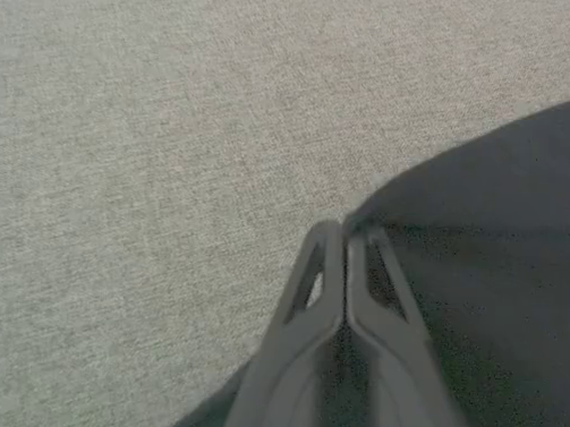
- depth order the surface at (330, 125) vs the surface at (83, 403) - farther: the surface at (330, 125)
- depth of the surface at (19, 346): 7 inches
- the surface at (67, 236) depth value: 7 inches
